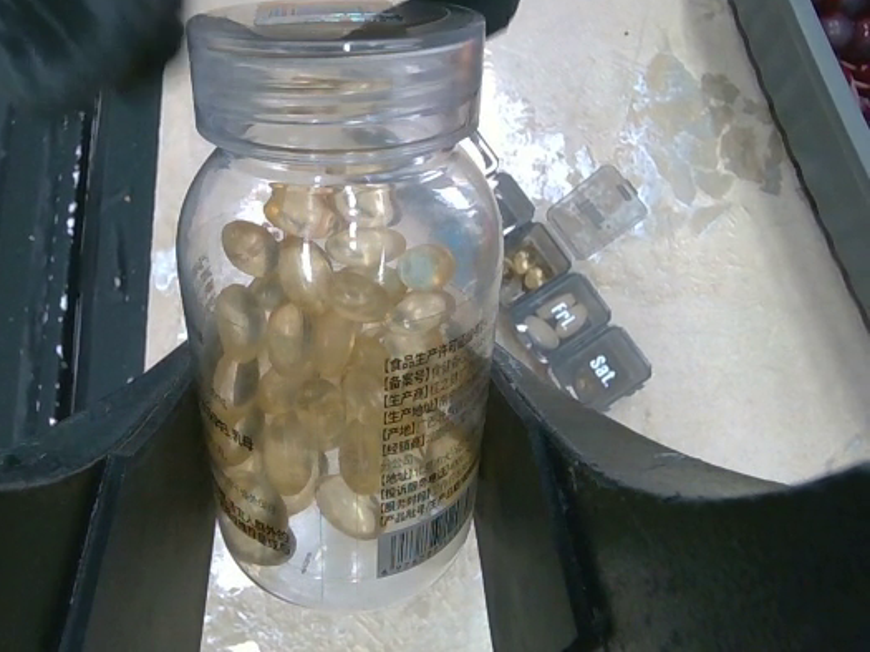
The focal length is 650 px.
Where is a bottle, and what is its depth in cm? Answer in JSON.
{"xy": [342, 224], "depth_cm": 8.2}
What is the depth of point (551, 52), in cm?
34.2
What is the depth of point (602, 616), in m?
0.065
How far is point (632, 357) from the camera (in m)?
0.280
